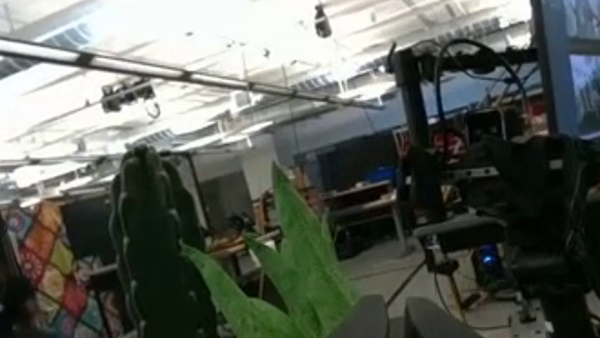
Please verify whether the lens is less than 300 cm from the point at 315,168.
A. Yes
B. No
B.
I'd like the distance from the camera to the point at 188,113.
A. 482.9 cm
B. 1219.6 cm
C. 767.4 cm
A.
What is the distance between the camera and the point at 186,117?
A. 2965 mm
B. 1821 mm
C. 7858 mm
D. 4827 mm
D.
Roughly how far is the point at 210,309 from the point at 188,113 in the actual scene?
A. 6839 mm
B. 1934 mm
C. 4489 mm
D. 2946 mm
C.
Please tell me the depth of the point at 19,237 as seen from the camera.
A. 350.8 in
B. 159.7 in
B.
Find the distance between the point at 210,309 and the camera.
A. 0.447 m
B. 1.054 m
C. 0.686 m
A.
